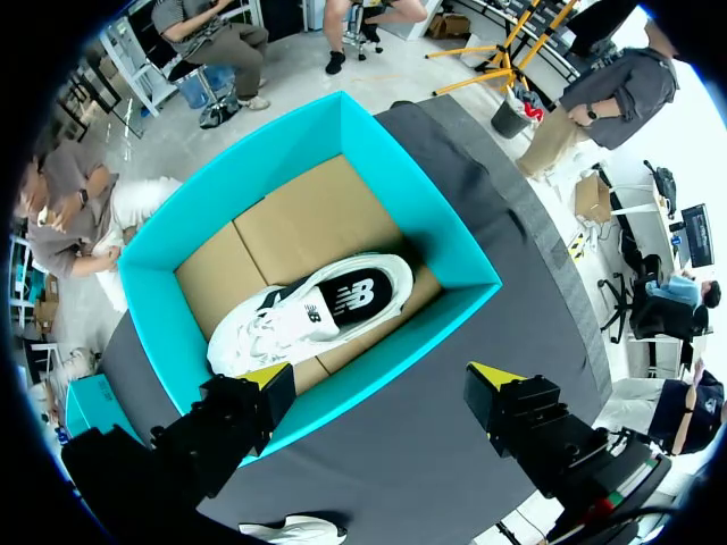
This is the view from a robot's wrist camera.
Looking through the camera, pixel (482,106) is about 1363 mm away.
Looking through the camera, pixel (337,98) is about 227 mm away.
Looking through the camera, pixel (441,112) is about 405 mm away.
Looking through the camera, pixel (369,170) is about 314 mm away.
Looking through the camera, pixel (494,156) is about 411 mm away.
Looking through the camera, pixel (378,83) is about 1268 mm away.
